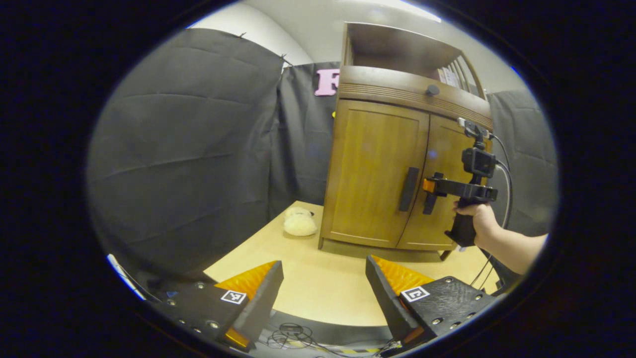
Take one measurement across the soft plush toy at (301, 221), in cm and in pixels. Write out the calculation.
Actual size ≈ 13.3 cm
Endpoints: (284, 221), (313, 221)
Size in pixels = 313 - 284 = 29 px
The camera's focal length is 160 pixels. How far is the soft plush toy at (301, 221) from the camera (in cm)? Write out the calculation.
Distance from the camera = focal length × actual size / size in pixels = 160 × 13.3 / 29 = 73.4 cm
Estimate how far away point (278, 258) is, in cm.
51.5
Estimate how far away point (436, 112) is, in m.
0.36
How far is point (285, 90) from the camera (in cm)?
125.6
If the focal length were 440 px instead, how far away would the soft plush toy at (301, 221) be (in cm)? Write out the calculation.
Distance from the camera = focal length × actual size / size in pixels = 440 × 13.3 / 29 = 201.8 cm
